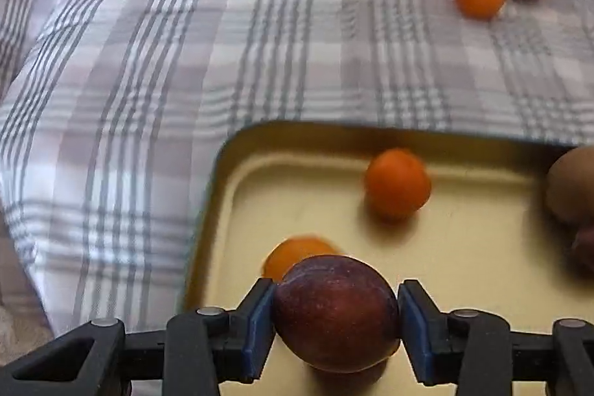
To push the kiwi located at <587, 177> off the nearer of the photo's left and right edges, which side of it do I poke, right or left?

left

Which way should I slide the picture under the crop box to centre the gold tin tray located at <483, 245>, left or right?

left

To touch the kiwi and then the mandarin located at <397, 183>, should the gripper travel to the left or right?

left

